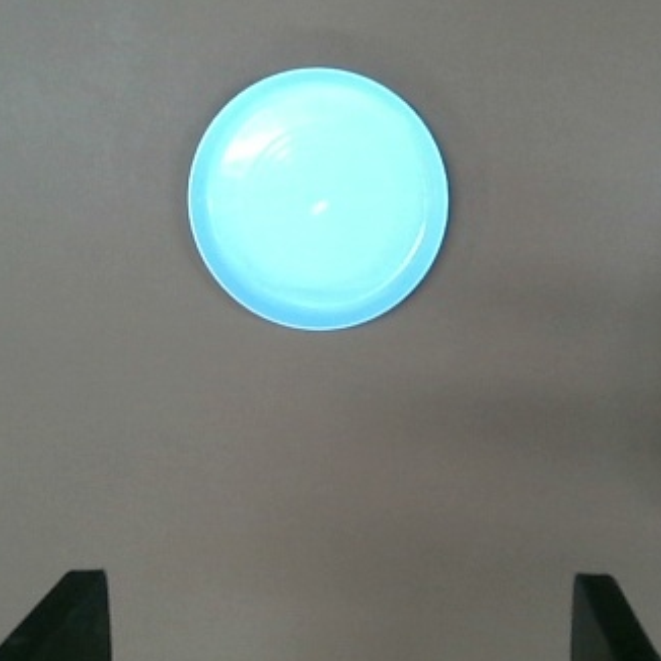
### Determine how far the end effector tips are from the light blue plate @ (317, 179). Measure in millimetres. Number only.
442

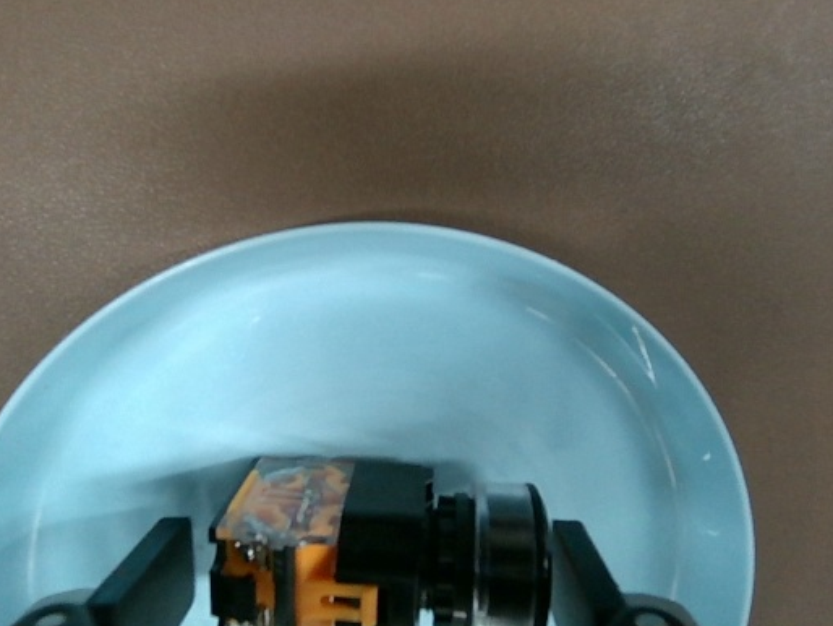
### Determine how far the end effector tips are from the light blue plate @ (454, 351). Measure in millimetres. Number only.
62

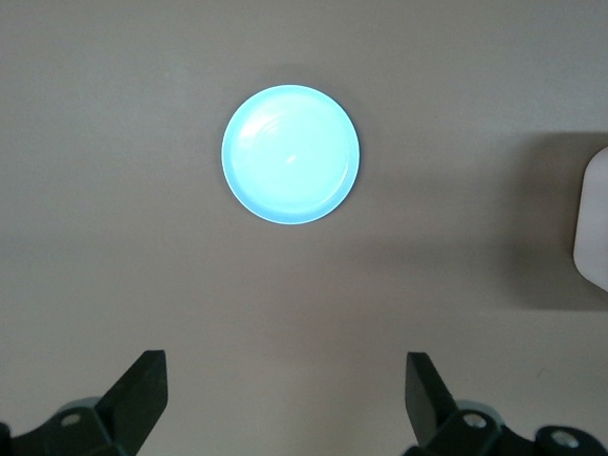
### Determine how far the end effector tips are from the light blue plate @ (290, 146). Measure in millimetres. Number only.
426

